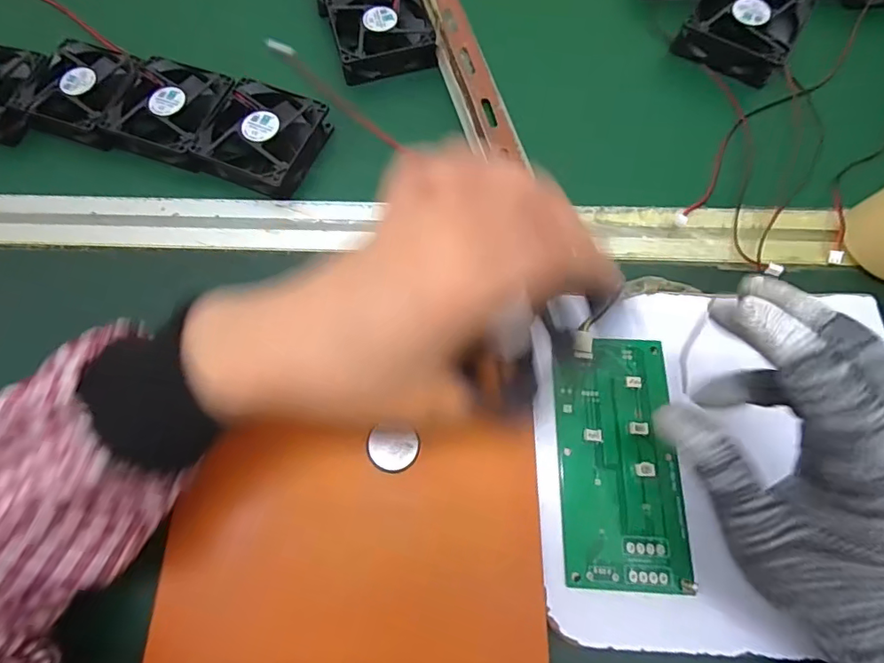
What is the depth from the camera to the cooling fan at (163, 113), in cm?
40.8
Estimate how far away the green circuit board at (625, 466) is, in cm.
28.5
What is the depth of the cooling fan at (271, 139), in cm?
39.6
